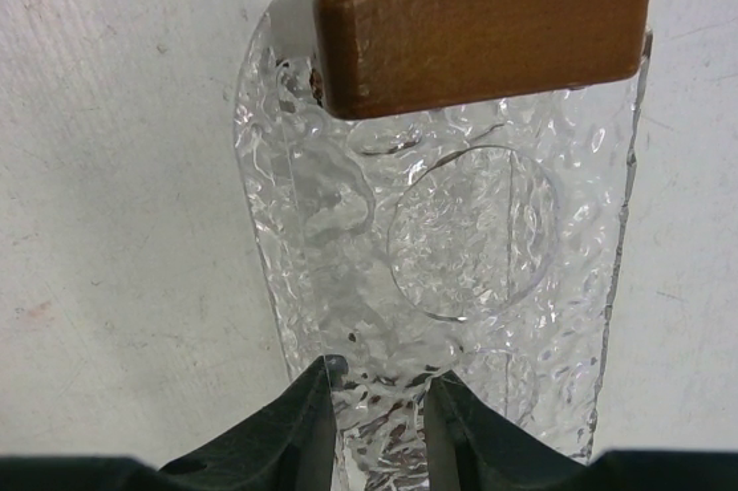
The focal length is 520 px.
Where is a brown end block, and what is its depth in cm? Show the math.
Position in the image: (400, 49)
Edges: (319, 54), (640, 54)
Apparent size = 640 - 319 = 321 px
Physical size ≈ 5.4 cm
Depth = focal length · physical size / apparent size = 520 · 5.4 / 321 = 8.7 cm
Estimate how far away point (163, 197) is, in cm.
16.6
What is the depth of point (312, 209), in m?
0.109
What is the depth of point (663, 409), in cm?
29.1
